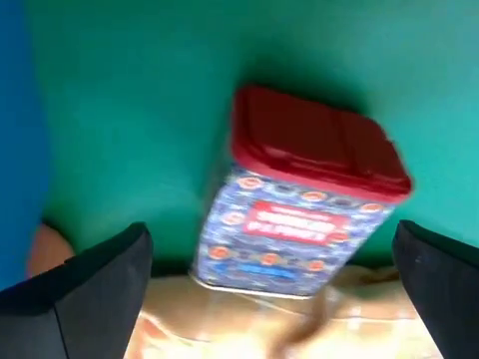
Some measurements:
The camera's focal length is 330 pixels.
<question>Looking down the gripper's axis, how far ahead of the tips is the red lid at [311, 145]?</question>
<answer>The fingertips would come level with the red lid at [311, 145] after a forward move of 0.5 in.</answer>
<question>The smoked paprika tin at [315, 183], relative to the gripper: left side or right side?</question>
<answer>Horizontally, the smoked paprika tin at [315, 183] is offset from the gripper to the right.</answer>
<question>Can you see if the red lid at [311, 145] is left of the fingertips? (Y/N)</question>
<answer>N</answer>
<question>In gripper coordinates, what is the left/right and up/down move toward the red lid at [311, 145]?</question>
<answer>The in-plane displacement from the gripper axis to the red lid at [311, 145] amounts to 0.5 in to the right and 1.2 in up.</answer>
